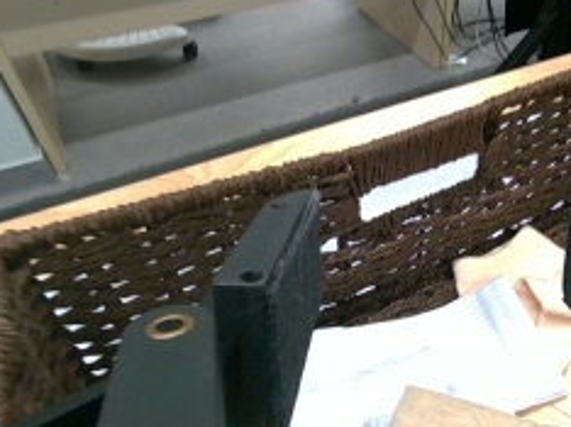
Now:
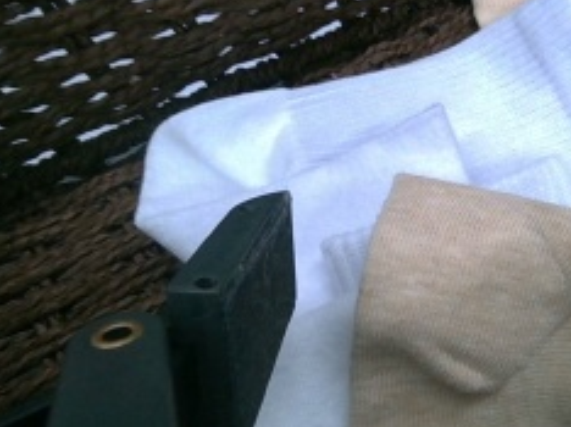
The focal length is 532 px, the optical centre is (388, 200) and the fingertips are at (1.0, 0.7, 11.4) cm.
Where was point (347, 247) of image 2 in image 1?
[378, 425]
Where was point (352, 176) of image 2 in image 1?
[381, 384]
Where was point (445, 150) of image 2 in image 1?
[433, 374]
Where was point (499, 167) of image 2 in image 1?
[464, 383]
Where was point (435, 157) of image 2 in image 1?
[427, 377]
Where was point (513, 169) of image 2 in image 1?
[473, 386]
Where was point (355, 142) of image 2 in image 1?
[383, 363]
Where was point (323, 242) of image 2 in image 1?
[364, 422]
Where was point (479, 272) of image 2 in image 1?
out of view
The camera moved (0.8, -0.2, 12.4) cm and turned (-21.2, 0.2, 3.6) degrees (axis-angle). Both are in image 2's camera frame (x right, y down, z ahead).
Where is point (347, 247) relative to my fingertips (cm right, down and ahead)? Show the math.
Match in image 1: (378, 425)
Lens distortion: small
With the camera's turn undone = (378, 425) rotated by (21.2, -0.2, -3.6) degrees = (384, 216)
Disparity in x = 384 - 347 = 37 px
Pixels from centre = 384 - 388 = -4 px
Depth = (focal length · move right - pixels from centre · move ahead) / disparity = (532 · 0.8 - (-4) · 12.4) / 37 = (425.6 - (-49.6)) / 37 = 475.2 / 37 = 12.8 cm
Right of the camera = (x - centre x) · depth / focal length = (347 - 388) · 12.8 / 532 = -1.0 cm
Down from the camera = (y - centre y) · depth / focal length = (247 - 200) · 12.8 / 532 = 1.1 cm
From the fingertips = (right, down, depth) - fingertips = (-1.0, 1.1, 12.8) - (1.0, 0.7, 11.4) = (-2.0, 0.4, 1.4) cm
Between the fingers? maybe
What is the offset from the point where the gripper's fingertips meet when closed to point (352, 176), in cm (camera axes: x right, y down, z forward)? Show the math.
Match in image 1: (381, 384)
Lens distortion: small
With the camera's turn undone = (381, 384) rotated by (21.2, -0.2, -3.6) degrees = (384, 181)
Disparity in x = 384 - 352 = 32 px
Pixels from centre = 384 - 388 = -4 px
Depth = (focal length · move right - pixels from centre · move ahead) / disparity = (532 · 0.8 - (-4) · 12.4) / 32 = (425.6 - (-49.6)) / 32 = 475.2 / 32 = 14.8 cm
Right of the camera = (x - centre x) · depth / focal length = (352 - 388) · 14.8 / 532 = -1.0 cm
Down from the camera = (y - centre y) · depth / focal length = (176 - 200) · 14.8 / 532 = -0.7 cm
From the fingertips = (right, down, depth) - fingertips = (-1.0, -0.7, 14.8) - (1.0, 0.7, 11.4) = (-2.0, -1.4, 3.4) cm
Between the fingers? no
